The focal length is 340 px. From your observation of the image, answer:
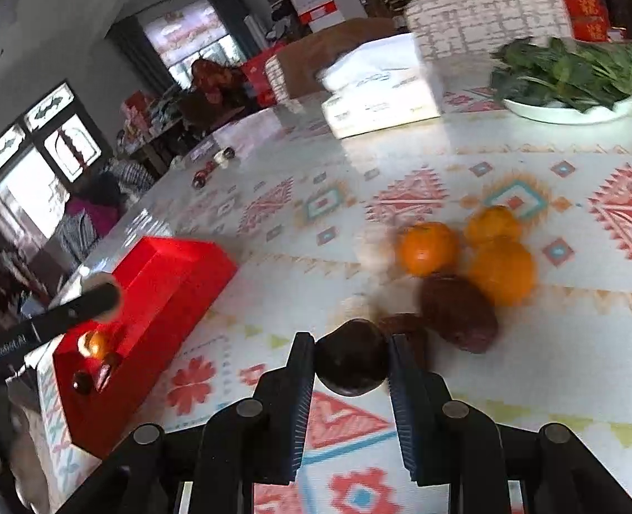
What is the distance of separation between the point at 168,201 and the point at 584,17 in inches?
84.86

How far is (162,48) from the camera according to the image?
15.552 ft

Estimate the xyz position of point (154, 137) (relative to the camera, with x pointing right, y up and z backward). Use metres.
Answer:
(-1.988, 1.432, -3.652)

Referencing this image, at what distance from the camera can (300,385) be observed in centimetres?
8.9

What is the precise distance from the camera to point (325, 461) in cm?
15.1

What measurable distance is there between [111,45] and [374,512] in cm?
625.9

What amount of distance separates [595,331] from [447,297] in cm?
8.0

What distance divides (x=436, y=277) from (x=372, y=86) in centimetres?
29.3

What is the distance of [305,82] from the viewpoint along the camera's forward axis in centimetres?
94.5

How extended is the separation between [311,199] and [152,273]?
24.2cm

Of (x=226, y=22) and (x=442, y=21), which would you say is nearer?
(x=442, y=21)

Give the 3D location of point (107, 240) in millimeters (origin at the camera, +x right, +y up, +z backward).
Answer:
(-546, 40, -775)

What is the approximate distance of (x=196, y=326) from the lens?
29.1 cm

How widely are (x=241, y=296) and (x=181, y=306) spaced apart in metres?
0.06

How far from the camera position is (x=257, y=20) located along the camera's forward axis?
5681 millimetres

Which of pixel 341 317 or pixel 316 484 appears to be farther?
pixel 341 317

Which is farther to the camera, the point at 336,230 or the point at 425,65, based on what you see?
the point at 425,65

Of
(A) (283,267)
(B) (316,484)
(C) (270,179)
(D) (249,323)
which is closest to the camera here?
(B) (316,484)

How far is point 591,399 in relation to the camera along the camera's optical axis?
0.10 metres

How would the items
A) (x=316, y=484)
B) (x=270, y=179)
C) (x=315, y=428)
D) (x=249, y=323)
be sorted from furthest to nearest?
1. (x=270, y=179)
2. (x=249, y=323)
3. (x=315, y=428)
4. (x=316, y=484)

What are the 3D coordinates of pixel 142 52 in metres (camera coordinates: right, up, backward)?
(-2.981, 3.366, -4.440)

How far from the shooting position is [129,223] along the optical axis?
746mm

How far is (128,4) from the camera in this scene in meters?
3.90
